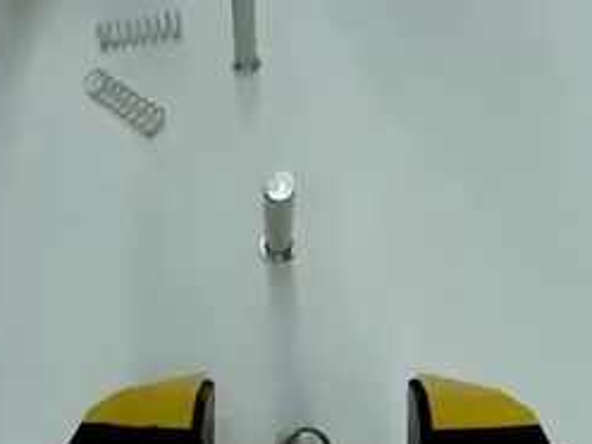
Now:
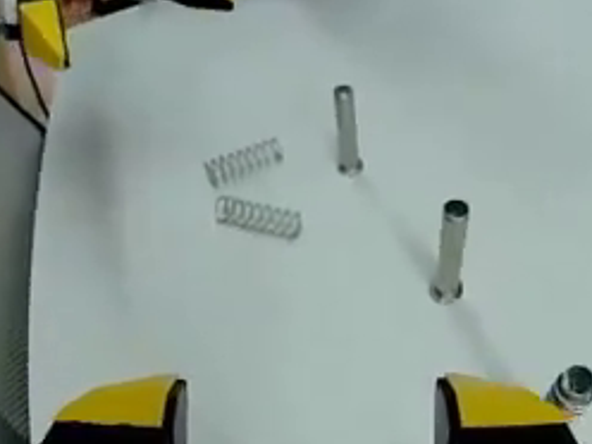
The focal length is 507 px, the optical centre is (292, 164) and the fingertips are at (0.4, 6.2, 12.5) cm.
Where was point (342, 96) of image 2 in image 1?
out of view
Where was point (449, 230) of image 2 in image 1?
[272, 205]
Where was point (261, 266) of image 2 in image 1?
[109, 157]
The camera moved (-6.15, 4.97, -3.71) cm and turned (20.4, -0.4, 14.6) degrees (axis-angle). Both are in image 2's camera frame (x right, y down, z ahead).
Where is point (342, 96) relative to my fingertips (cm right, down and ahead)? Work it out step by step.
Match in image 1: out of view, so can't triangulate
Depth ≈ 28.4 cm
Right of the camera = (x - centre x) · depth / focal length = (342 - 292) · 28.4 / 507 = 2.8 cm
Down from the camera = (y - centre y) · depth / focal length = (96 - 164) · 28.4 / 507 = -3.8 cm
From the fingertips = (right, down, depth) - fingertips = (2.8, -3.8, 28.4) - (0.4, 6.2, 12.5) = (2.4, -10.0, 15.9) cm
Between the fingers? no
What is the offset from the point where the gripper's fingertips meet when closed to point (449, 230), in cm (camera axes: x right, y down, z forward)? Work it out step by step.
Match in image 1: (272, 205)
Lens distortion: small
Corrected for the turn = (272, 205) rotated by (-20.4, 0.4, -14.6) degrees = (310, 402)
Shift in y = 402 - 230 = 172 px
Pixels from centre = 402 - 164 = 238 px
Depth = (focal length · move down - pixels from centre · move ahead) / shift = (507 · 4.97 - 238 · (-3.71)) / 172 = (2519.79 - (-882.98)) / 172 = 3402.77 / 172 = 19.8 cm
Right of the camera ≈ 6.4 cm
Down from the camera ≈ 2.7 cm
From the fingertips = (right, down, depth) - fingertips = (6.4, 2.7, 19.8) - (0.4, 6.2, 12.5) = (6.0, -3.5, 7.3) cm
Between the fingers? no
